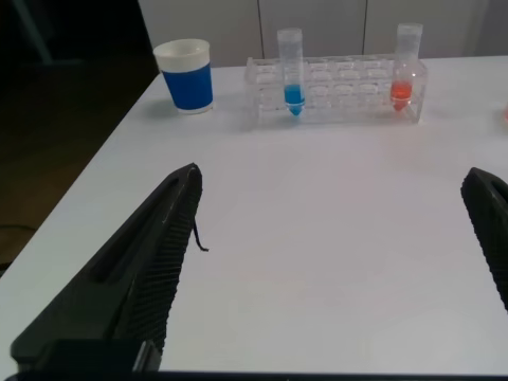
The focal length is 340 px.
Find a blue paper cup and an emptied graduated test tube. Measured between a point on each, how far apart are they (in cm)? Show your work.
Blue paper cup: pixel (180, 70), depth ≈ 46.9 cm
Emptied graduated test tube: pixel (290, 37), depth ≈ 42.8 cm
Offset across the image ≈ 15.5 cm
Depth offset = 46.9 - 42.8 = 4.1 cm
Straight-line distance = √(offset across the image² + depth offset²) = √(15.5² + 4.1²) = 16.0 cm
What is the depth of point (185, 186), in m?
0.103
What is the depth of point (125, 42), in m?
3.003
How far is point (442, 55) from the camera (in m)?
1.147
